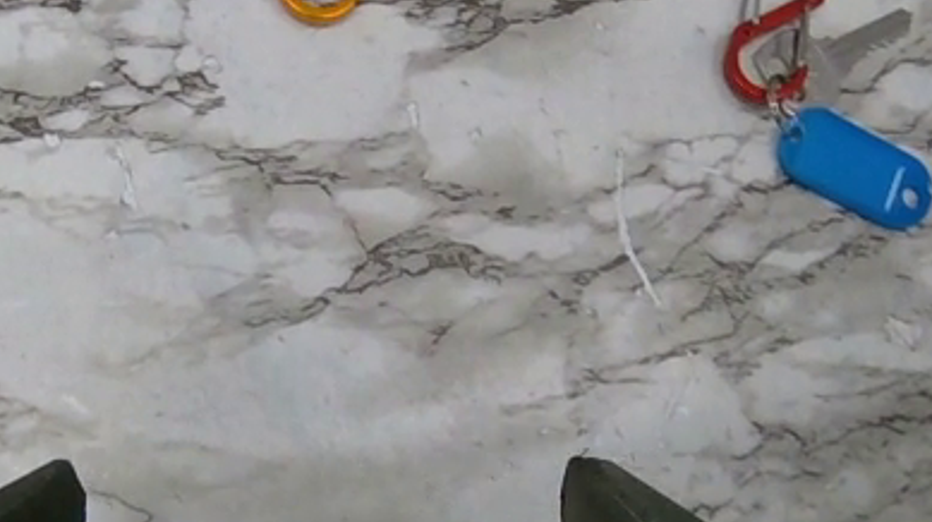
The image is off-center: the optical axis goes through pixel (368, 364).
Q: Output the position of the blue-tagged key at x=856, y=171 relative to the camera: x, y, z in m, axes x forward, y left, z up.
A: [0.256, -0.134, 0.053]
Q: Give the vector from the gripper fingertips to the red clip in m, in the camera frame with x forward, y left, z up.
A: [0.108, -0.114, 0.113]
